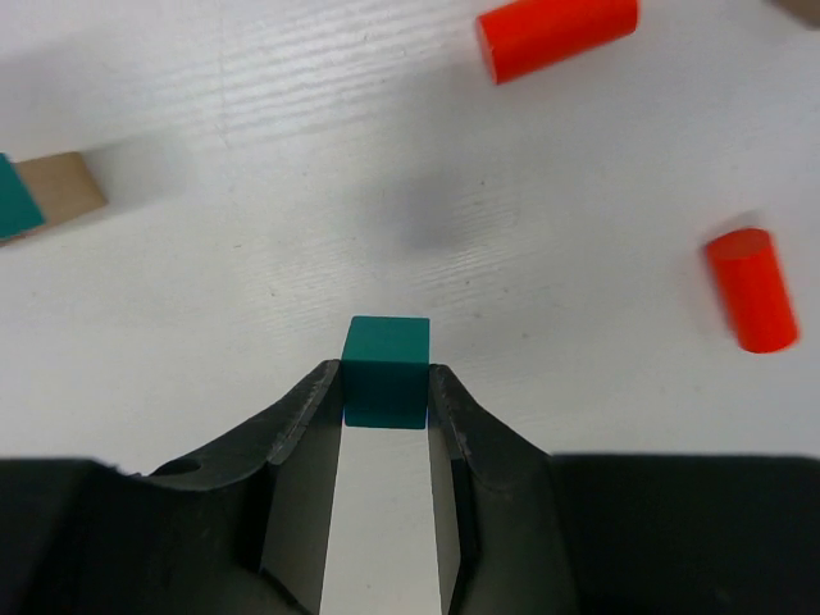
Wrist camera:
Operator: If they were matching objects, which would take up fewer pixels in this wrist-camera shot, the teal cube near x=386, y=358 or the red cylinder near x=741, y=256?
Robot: The red cylinder.
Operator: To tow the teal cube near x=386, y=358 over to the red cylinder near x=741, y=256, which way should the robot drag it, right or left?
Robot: Right.
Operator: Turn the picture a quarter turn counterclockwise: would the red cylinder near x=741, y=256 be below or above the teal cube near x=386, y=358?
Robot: Above.
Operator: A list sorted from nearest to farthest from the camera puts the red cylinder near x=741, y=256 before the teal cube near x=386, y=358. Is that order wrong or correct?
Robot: Wrong.
